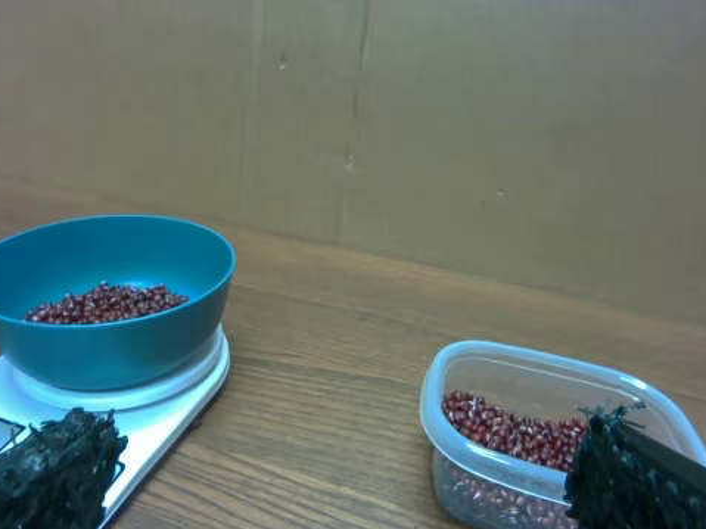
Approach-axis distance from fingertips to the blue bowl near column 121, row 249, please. 29.6 centimetres
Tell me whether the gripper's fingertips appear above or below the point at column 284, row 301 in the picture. below
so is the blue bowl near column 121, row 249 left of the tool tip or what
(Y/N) Y
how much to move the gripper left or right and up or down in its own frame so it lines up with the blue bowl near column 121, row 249 19.5 centimetres to the left / 8.5 centimetres down
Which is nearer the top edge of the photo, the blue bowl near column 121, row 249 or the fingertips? the blue bowl near column 121, row 249
